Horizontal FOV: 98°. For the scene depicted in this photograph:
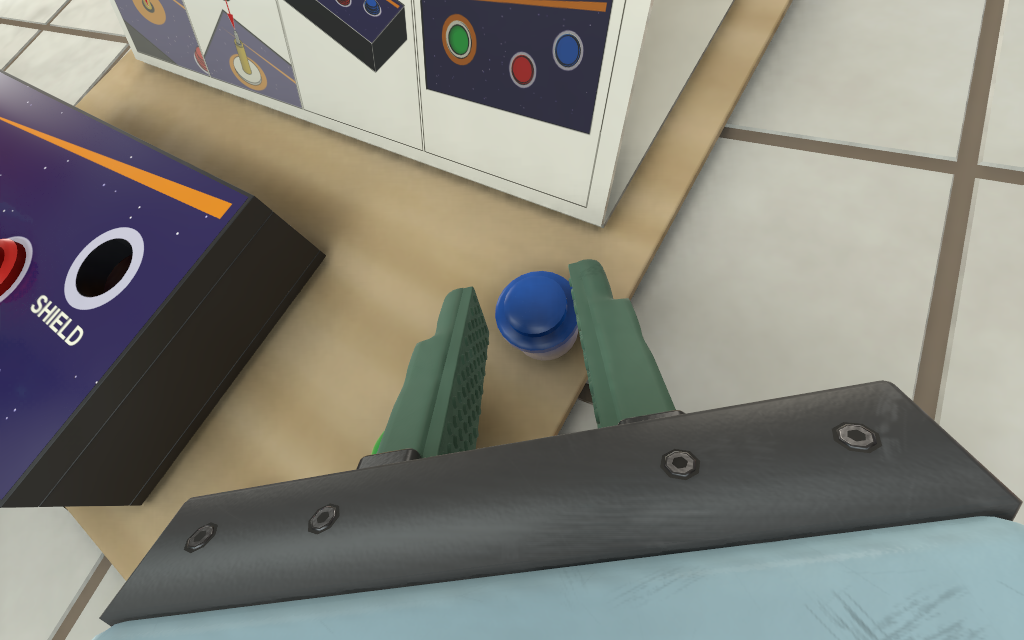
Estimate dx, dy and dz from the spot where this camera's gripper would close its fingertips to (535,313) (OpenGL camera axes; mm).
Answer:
(4, -5, -18)

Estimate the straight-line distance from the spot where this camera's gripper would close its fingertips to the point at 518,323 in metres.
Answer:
0.021

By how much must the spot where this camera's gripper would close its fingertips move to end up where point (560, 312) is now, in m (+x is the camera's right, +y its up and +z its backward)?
(0.013, -0.004, -0.017)

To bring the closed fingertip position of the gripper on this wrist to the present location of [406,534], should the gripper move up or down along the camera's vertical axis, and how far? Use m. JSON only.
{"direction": "down", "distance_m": 0.035}

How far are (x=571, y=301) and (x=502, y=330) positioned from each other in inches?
1.18

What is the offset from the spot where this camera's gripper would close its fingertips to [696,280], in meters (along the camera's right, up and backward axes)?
(0.080, 0.011, -0.052)

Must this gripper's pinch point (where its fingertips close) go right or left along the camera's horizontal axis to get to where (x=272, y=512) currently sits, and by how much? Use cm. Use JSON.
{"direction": "left", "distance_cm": 4.2}

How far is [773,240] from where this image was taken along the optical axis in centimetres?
20.4

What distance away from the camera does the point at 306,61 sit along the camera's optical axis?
258 millimetres

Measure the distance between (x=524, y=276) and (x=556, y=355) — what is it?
37 millimetres

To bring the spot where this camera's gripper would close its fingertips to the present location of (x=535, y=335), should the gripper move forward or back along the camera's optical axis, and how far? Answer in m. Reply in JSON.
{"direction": "forward", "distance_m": 0.019}

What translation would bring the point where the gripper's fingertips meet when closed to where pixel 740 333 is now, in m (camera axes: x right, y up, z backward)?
(0.094, -0.013, -0.039)

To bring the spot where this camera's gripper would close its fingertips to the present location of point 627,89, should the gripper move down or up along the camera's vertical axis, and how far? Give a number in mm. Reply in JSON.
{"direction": "up", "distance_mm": 82}

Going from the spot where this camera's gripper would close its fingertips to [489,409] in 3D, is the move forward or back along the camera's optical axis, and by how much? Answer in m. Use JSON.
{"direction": "forward", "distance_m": 0.042}

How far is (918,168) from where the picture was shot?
202 mm

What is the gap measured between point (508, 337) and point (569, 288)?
3.1 cm

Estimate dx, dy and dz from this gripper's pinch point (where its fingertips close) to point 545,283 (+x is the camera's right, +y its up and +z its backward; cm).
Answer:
(0.8, 0.7, -2.2)

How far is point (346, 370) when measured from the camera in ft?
0.716

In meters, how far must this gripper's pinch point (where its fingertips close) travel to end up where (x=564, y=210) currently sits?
0.082

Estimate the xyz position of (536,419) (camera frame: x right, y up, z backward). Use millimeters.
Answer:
(10, -42, -189)
